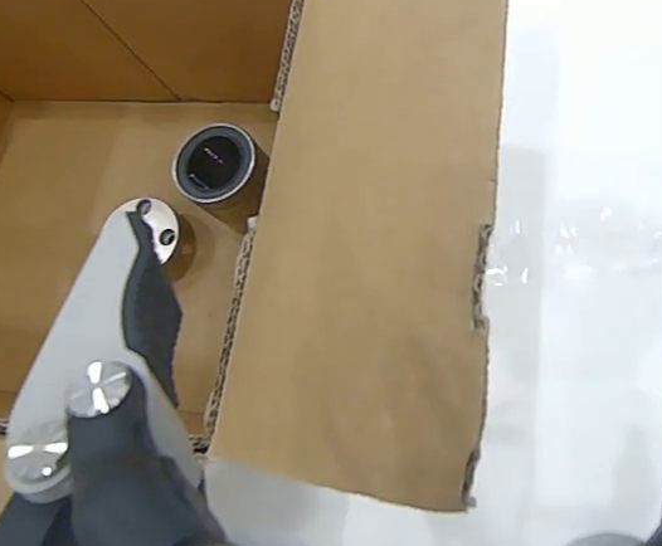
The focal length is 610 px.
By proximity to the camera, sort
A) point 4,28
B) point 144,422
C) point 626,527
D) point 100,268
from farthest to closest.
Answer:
point 4,28 → point 626,527 → point 100,268 → point 144,422

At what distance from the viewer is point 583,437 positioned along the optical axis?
13.69 inches

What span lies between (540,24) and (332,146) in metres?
0.287

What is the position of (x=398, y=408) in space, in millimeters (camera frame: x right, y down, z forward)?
(17, 35, 165)

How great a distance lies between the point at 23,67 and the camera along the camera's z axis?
0.452 m

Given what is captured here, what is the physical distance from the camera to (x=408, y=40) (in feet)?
0.637

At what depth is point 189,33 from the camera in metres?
0.372

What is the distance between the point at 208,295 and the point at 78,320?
1.045 ft

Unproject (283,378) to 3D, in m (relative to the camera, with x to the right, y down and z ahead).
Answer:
(-0.016, 0.032, 0.203)

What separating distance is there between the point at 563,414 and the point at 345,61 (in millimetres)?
250

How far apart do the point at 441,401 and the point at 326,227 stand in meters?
0.074

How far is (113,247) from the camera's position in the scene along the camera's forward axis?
11.5 centimetres

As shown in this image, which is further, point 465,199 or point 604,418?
point 604,418

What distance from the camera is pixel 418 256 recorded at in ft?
0.560

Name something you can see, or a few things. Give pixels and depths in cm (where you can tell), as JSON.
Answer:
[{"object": "black cylinder", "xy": [215, 162], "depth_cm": 38.0}, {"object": "round metal flange", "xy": [169, 229]}]

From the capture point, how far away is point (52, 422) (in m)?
0.096

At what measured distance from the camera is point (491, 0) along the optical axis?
170mm

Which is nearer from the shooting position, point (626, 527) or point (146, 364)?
point (146, 364)
